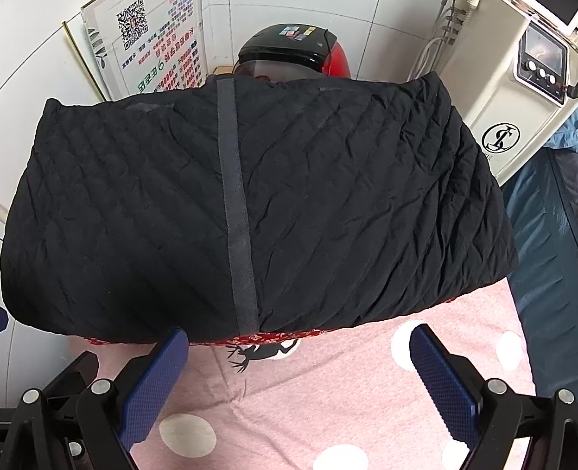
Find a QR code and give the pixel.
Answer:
(133, 24)

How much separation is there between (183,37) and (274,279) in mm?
1023

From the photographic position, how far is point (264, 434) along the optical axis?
0.276 m

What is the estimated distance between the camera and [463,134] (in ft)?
0.807

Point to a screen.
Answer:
(546,48)

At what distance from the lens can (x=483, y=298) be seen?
37.5cm

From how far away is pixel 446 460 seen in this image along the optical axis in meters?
0.273

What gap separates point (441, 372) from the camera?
80mm

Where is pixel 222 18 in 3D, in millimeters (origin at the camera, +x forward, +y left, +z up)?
(964, 296, 950)

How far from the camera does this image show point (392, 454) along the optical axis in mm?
277

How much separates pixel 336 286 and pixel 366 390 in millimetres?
196

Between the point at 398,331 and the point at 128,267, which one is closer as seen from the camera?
the point at 128,267

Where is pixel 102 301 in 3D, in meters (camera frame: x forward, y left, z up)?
(0.177, 0.140, -0.048)

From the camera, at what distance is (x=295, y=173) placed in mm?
212

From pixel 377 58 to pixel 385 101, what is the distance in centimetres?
102.3

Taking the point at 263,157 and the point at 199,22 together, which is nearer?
the point at 263,157

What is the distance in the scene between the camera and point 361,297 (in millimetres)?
210

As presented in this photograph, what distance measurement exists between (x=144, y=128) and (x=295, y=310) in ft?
0.695

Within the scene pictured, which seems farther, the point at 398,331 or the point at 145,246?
the point at 398,331
